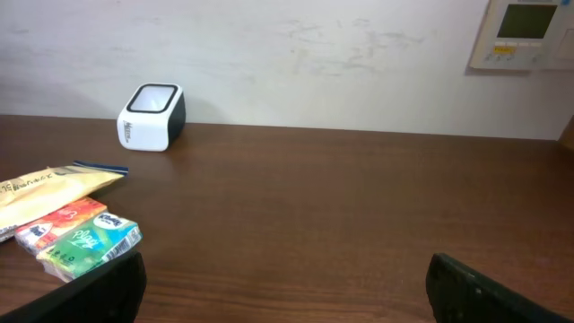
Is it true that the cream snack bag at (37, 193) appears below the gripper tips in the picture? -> No.
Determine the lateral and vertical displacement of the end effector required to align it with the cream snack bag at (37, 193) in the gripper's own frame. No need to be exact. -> Move 28 cm to the left and 10 cm down.
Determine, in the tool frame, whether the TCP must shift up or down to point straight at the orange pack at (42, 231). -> For pointing at the orange pack at (42, 231), the required vertical shift in the tool frame is down.
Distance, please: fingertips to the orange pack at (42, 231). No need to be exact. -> 32 cm from the fingertips.
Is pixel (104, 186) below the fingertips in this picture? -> No.
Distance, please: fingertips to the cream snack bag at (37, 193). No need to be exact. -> 37 cm from the fingertips.
